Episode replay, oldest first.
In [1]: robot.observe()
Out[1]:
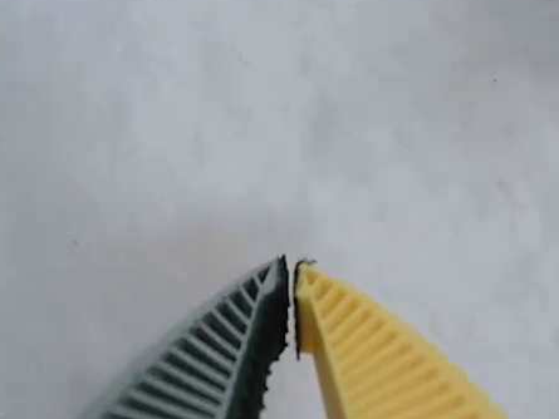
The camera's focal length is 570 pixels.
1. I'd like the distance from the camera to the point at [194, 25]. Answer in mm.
around 181 mm
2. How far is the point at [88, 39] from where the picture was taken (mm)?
around 186 mm
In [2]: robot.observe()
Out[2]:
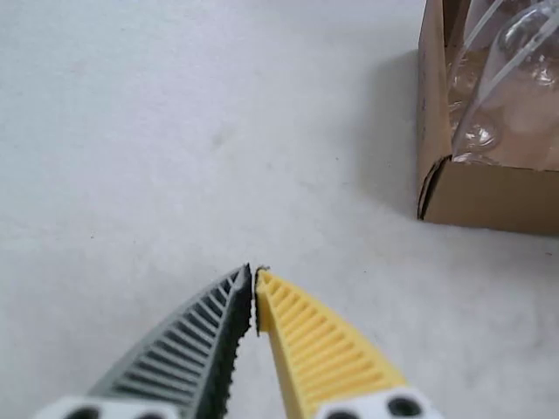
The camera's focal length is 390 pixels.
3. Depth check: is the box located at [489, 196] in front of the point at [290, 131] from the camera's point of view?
yes
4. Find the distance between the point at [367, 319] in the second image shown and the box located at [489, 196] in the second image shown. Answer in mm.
around 79 mm
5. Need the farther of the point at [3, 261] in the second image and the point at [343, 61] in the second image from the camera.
the point at [343, 61] in the second image
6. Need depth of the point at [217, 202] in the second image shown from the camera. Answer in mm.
around 231 mm
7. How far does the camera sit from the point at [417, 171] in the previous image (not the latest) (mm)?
around 158 mm
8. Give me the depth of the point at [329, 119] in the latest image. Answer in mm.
around 258 mm
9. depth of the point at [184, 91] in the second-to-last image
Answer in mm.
around 176 mm
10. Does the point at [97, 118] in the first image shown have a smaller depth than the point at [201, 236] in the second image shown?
yes
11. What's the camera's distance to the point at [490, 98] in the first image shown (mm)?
around 160 mm
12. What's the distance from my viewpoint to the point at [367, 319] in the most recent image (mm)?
around 182 mm
